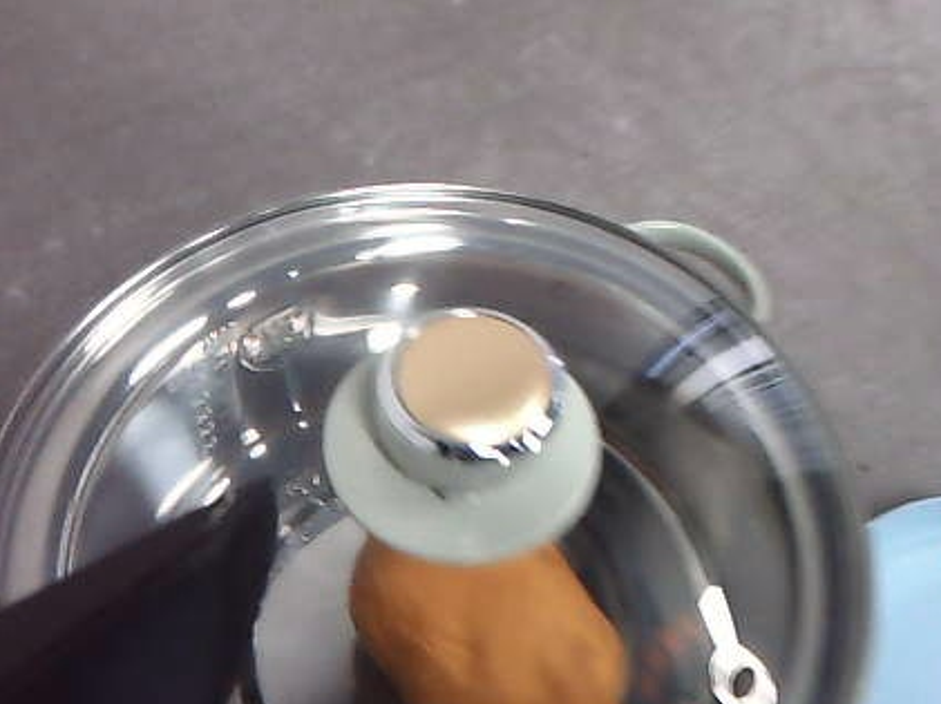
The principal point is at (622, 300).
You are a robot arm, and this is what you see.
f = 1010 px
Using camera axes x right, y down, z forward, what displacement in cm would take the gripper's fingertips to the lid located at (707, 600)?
(2.8, 7.3, 20.5)
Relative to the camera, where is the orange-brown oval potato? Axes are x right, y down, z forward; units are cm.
(-3.6, 10.2, 29.6)
